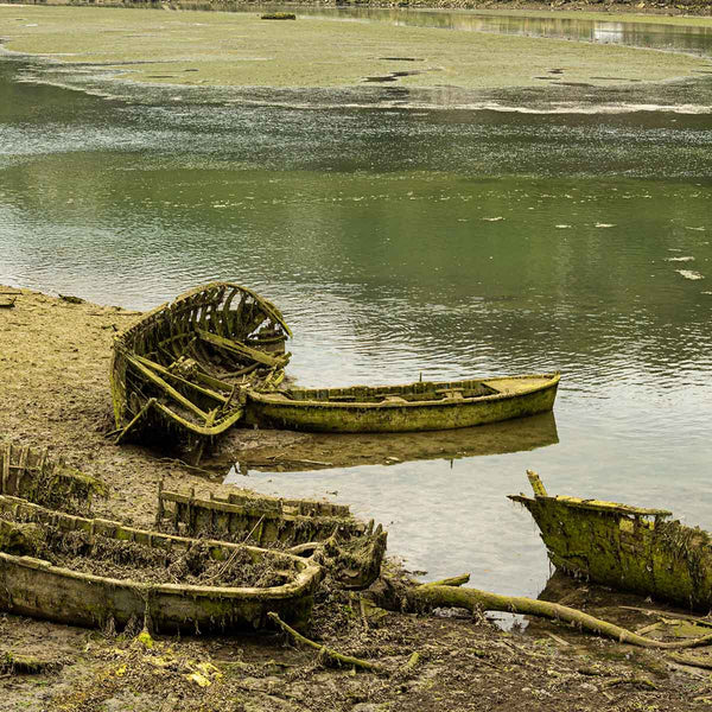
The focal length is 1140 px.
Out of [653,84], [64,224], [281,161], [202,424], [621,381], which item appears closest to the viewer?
[202,424]

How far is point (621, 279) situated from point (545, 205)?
7.67 m

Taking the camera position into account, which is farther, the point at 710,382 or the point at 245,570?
the point at 710,382

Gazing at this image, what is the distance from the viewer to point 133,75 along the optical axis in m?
71.1

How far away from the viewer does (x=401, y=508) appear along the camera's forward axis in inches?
706

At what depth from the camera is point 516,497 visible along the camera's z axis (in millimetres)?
14758

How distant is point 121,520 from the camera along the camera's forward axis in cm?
1478

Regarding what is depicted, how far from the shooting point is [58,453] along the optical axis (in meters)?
18.5

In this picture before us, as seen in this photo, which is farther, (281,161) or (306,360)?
(281,161)

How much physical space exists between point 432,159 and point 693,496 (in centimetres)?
2808

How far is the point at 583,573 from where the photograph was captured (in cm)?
1493

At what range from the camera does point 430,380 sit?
23578mm

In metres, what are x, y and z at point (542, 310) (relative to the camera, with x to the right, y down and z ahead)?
(4.61, -1.13, 28.23)

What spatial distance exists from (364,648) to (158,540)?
2688 mm

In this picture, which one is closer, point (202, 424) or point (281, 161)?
point (202, 424)

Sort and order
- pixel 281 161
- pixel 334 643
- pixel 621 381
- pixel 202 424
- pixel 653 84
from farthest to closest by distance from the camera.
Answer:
pixel 653 84, pixel 281 161, pixel 621 381, pixel 202 424, pixel 334 643

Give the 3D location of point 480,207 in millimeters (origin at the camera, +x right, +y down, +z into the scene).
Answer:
(4066, -4883, 37531)

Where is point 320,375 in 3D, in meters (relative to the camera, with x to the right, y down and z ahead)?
(-0.73, 0.41, 23.75)

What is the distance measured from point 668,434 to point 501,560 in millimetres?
6608

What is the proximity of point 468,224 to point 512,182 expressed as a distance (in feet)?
20.2

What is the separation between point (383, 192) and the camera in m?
39.1

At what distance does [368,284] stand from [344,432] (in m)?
10.2

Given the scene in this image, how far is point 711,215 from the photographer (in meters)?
36.8
